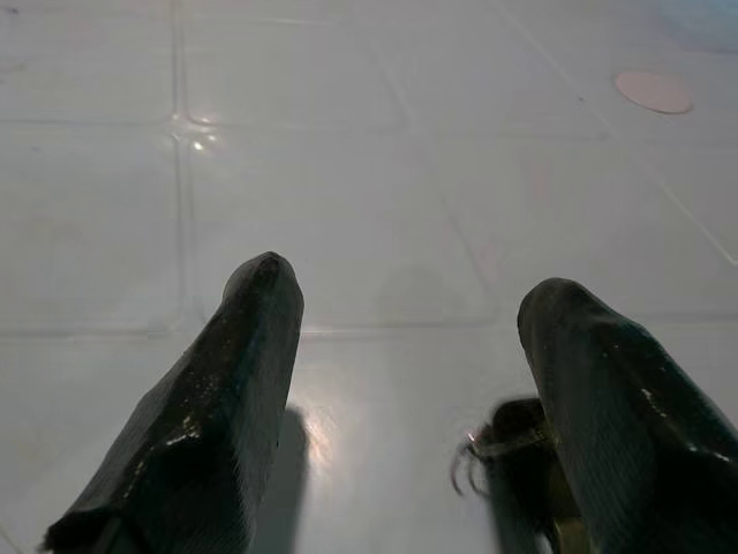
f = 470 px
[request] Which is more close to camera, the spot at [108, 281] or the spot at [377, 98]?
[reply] spot at [108, 281]
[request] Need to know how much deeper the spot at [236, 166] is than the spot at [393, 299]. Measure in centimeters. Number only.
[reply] 3.2
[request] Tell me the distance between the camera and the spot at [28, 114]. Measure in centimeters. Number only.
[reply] 19.5
